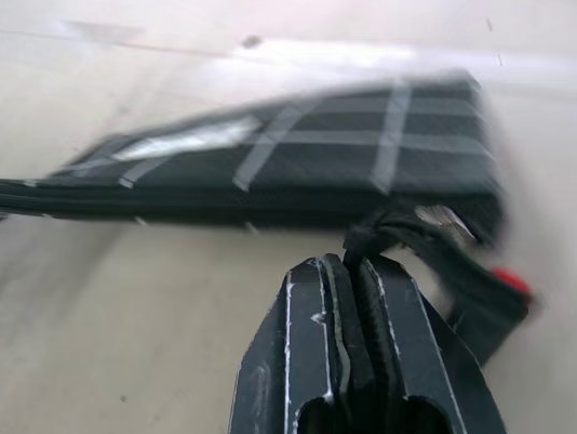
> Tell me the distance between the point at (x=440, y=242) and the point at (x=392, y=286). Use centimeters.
2.0 centimeters
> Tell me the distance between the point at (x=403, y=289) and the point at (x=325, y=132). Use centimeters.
9.5 centimeters
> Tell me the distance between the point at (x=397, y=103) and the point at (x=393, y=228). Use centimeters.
9.1 centimeters
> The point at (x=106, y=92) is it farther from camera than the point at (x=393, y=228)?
yes
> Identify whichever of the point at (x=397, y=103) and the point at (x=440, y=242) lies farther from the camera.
the point at (x=397, y=103)
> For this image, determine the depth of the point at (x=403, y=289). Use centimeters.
7.1 centimeters
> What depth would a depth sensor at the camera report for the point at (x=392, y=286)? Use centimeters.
7.2 centimeters
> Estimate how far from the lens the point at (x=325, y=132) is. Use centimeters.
15.6 centimeters
